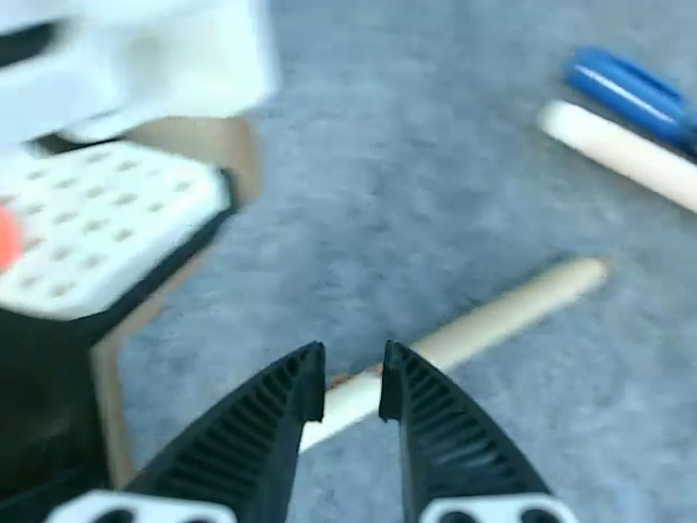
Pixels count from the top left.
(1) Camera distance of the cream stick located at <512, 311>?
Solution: 14.4 centimeters
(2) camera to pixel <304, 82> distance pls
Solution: 16.0 centimeters
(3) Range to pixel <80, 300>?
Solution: 13.0 centimeters
